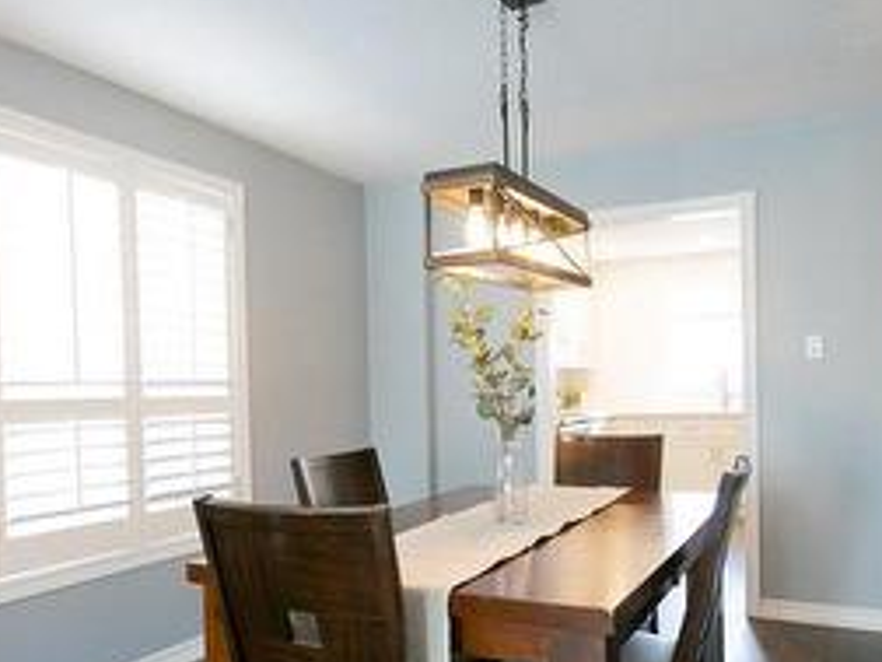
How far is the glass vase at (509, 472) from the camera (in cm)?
244.1
